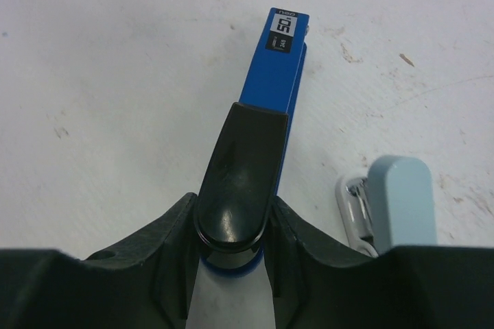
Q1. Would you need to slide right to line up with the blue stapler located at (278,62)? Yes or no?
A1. yes

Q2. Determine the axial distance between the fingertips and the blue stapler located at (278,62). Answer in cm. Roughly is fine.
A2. 5 centimeters

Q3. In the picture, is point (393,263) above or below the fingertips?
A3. below

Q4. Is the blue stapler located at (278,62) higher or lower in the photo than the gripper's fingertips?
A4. higher

